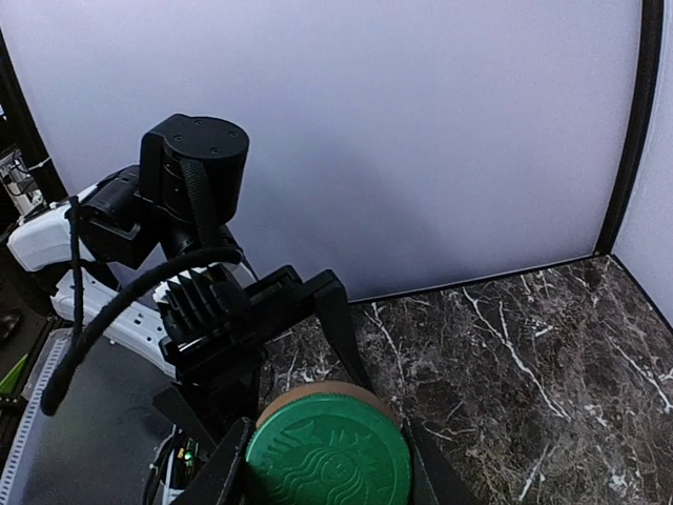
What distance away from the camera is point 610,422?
0.349 meters

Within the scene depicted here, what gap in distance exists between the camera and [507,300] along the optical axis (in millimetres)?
556

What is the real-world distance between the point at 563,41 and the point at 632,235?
409mm

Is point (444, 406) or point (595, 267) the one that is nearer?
point (444, 406)

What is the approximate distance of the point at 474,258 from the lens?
625 millimetres

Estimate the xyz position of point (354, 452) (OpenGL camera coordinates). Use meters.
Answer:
(0.006, -0.045, -0.073)

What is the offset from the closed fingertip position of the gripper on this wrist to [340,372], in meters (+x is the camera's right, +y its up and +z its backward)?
(0.019, -0.123, -0.415)

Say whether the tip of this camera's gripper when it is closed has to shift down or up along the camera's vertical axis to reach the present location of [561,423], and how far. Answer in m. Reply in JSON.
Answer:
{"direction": "down", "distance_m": 0.175}

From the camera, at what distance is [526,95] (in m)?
0.443

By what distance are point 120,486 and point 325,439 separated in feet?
1.708

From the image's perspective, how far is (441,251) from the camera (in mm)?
609

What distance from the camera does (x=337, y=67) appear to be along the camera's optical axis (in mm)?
415

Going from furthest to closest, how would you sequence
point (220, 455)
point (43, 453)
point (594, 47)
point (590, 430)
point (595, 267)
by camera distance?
point (595, 267) > point (43, 453) > point (594, 47) > point (590, 430) > point (220, 455)

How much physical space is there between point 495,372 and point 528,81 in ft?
1.401

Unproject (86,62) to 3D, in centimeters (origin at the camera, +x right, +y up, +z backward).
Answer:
(-32.4, 25.8, -36.4)

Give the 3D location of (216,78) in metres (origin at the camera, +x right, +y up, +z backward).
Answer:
(-0.142, 0.224, -0.410)

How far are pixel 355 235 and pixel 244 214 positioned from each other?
0.180 m

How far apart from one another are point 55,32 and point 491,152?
0.661m

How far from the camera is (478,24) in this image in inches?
14.96

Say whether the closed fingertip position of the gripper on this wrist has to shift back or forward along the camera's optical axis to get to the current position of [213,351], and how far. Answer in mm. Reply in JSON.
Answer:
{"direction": "forward", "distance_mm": 129}

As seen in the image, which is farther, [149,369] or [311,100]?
[149,369]

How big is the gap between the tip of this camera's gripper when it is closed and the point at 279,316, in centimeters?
12.1

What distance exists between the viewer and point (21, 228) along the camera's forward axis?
0.305 m

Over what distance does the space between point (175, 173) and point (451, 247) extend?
0.511 m

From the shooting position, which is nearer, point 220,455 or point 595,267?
point 220,455

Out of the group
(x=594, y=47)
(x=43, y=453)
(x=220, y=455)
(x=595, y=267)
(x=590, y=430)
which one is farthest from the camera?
(x=595, y=267)

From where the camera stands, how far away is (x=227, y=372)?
233mm
